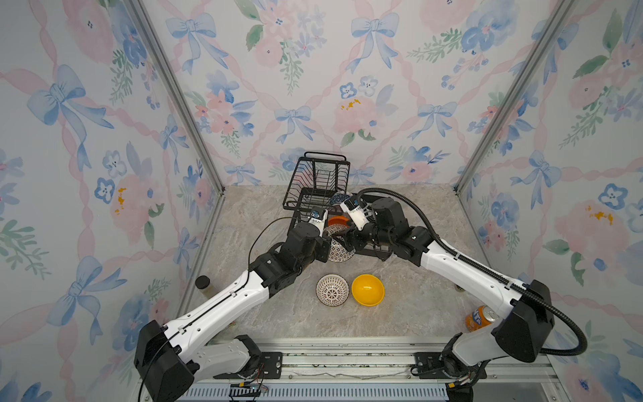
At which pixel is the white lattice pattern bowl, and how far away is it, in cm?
(333, 288), 89.7 cm
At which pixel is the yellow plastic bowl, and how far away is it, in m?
(367, 290), 0.867 m
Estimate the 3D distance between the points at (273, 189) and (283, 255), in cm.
71.6
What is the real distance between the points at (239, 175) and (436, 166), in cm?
94.0
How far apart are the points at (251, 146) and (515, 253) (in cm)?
111.5
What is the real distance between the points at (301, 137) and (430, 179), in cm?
66.8
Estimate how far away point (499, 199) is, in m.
0.998
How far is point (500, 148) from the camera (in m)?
0.995
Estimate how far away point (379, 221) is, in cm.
60.4
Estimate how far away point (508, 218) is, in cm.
94.5
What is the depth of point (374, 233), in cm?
65.4
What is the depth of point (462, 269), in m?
0.492
